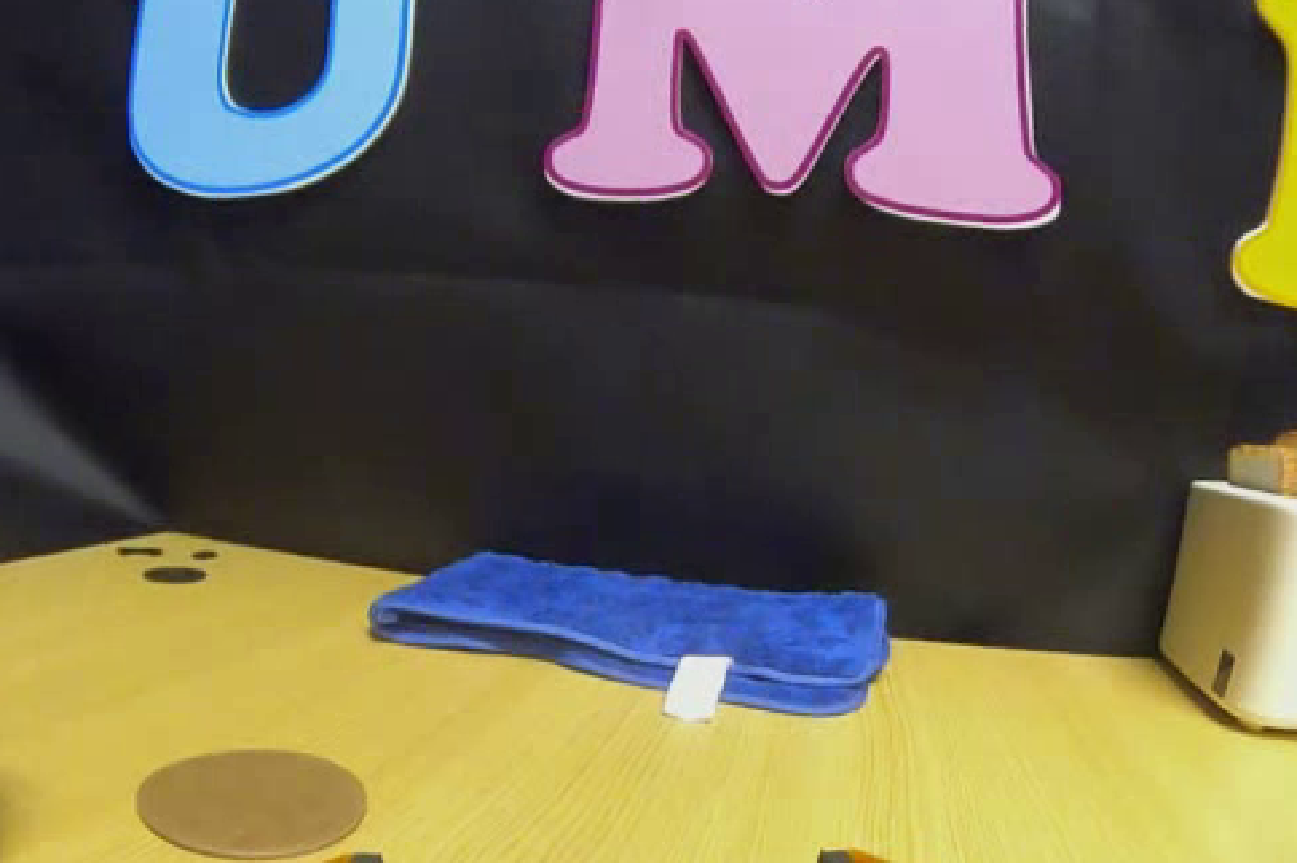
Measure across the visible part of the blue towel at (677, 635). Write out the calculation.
Physical size ≈ 36.4 cm
Opposite edges: (374, 603), (883, 658)
Size in the image = sqrt((883 - 374)^2 + (658 - 603)^2) = 512 px
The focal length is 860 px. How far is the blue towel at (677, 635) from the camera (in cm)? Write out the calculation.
Depth = focal length * physical size / size in the image = 860 * 36.4 / 512 = 61.1 cm
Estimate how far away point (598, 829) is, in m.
0.341
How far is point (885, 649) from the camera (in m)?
0.602
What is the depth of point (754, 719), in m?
0.495
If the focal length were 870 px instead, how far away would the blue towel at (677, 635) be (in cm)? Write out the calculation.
Depth = focal length * physical size / size in the image = 870 * 36.4 / 512 = 61.9 cm
